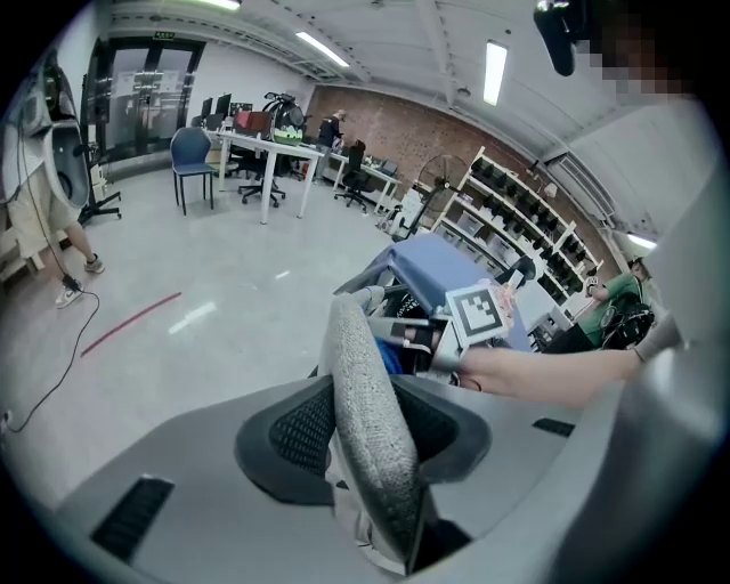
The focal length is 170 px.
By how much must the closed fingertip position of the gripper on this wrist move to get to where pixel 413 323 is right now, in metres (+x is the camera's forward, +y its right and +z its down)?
(0.092, 0.057, -0.016)

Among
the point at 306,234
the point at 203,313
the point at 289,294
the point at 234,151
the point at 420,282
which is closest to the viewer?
the point at 420,282

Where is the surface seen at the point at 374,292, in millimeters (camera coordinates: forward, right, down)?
(348, 31, 0)

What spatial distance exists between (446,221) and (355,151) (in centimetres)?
203.3

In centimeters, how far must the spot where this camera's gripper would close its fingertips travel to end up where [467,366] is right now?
13.4

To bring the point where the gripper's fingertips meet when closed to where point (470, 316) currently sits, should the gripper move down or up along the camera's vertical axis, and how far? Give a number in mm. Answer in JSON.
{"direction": "up", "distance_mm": 26}

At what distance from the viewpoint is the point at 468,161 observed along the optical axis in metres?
2.49

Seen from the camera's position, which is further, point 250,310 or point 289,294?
point 289,294

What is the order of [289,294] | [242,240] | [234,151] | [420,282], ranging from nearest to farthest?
1. [420,282]
2. [289,294]
3. [242,240]
4. [234,151]

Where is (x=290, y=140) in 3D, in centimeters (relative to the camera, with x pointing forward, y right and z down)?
(112.3, -58.6, -128.9)

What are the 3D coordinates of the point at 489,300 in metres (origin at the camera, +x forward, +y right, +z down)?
(0.178, 0.156, 0.010)

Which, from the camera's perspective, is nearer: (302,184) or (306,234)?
(306,234)

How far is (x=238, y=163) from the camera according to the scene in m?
1.49

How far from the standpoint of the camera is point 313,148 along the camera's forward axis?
3238 millimetres

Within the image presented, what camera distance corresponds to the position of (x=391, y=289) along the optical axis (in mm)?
401

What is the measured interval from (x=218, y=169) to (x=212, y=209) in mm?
1606

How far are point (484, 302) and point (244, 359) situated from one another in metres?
0.90

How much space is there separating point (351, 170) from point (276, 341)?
3.02 meters

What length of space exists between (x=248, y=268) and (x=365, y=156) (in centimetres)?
373.9

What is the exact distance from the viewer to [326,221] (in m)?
2.07

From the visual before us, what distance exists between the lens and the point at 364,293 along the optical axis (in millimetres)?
336

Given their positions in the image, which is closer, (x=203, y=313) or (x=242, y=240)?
(x=203, y=313)

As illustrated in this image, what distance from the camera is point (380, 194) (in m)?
3.56

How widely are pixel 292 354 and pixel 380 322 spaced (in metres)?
0.74

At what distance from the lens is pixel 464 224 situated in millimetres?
2598

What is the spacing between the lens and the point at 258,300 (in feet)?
3.08

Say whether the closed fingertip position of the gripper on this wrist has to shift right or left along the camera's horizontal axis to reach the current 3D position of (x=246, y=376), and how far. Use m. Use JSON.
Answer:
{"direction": "left", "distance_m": 0.508}
